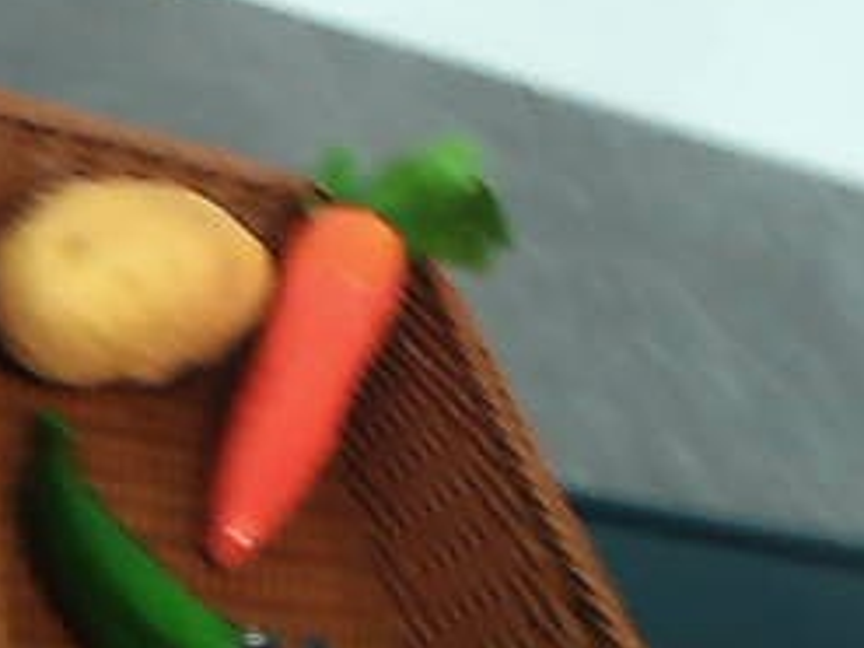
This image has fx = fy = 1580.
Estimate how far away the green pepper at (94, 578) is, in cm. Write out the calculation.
Actual size ≈ 2.7 cm
Endpoints: (59, 609), (139, 541)
Size in pixels = sqrt((139 - 59)^2 + (609 - 541)^2) = 105 px
Distance = focal length * actual size / size in pixels = 1580 * 2.7 / 105 = 40.6 cm
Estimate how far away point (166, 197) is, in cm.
49.0
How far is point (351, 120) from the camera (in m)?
0.77
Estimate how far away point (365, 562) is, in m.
0.49
